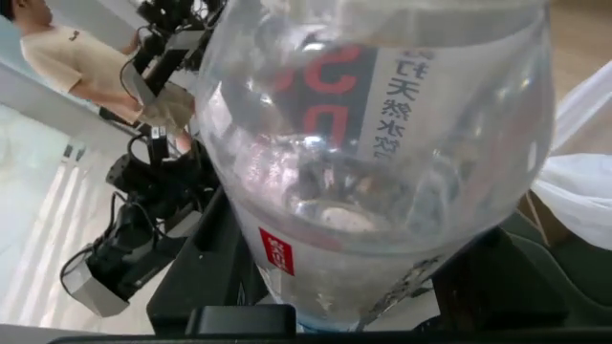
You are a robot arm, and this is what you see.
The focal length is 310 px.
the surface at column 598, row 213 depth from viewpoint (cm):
35
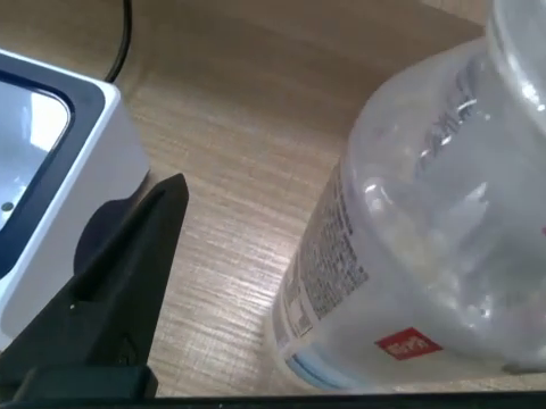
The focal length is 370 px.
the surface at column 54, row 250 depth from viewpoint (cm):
14
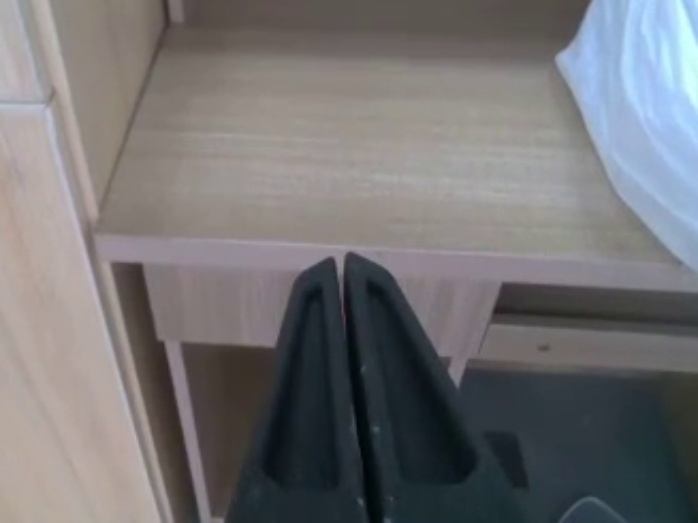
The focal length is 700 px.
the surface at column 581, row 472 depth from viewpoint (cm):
118
